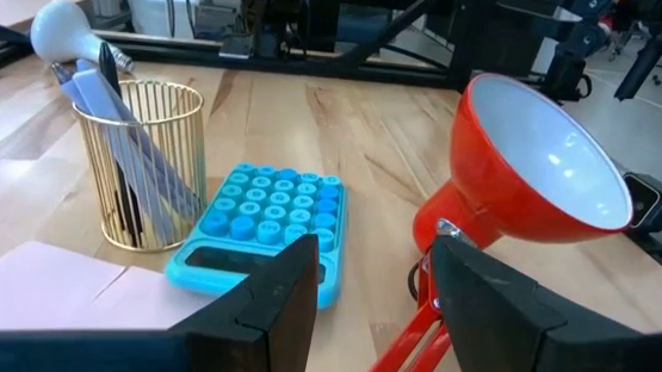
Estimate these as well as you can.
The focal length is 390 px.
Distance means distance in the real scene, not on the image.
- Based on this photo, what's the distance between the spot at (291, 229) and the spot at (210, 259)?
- Looks like 6.0 centimetres.
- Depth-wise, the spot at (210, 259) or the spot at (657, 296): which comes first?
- It's the spot at (210, 259).
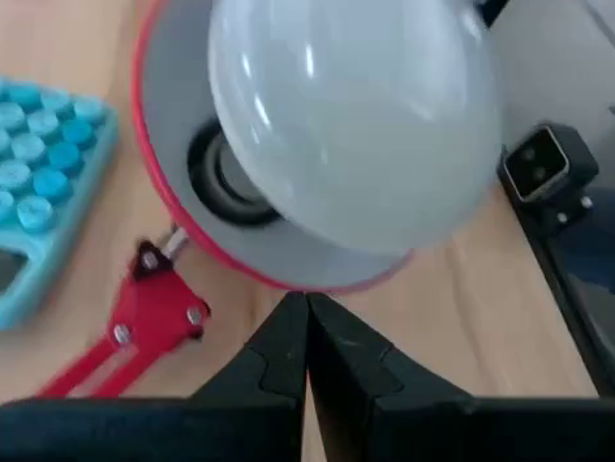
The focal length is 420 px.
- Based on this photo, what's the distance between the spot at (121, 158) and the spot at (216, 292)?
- Looks like 10.9 centimetres.
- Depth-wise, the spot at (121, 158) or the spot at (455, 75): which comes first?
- It's the spot at (455, 75).
